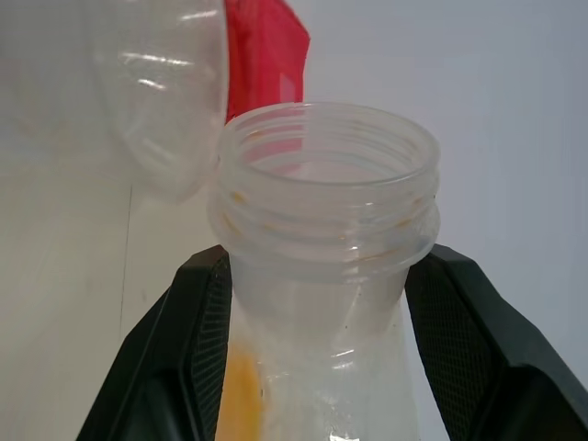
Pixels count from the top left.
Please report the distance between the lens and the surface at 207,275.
72 mm

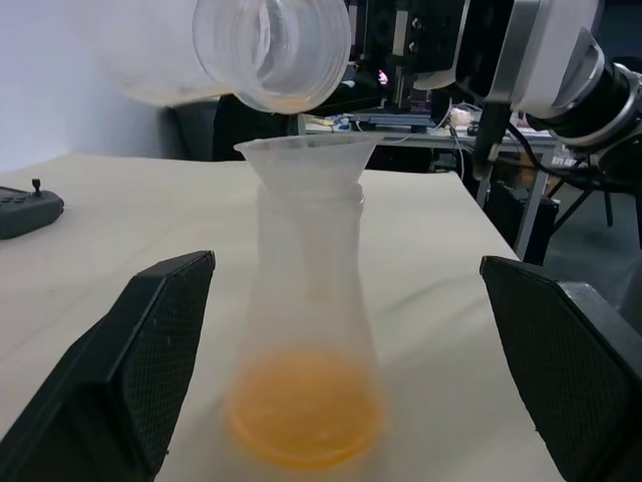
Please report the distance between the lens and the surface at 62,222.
499 mm

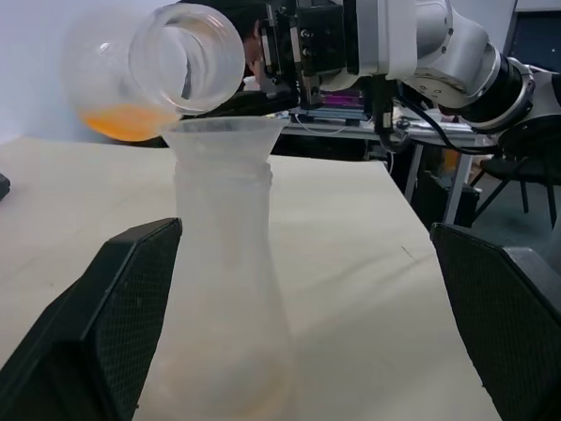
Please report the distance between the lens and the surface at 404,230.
484 mm

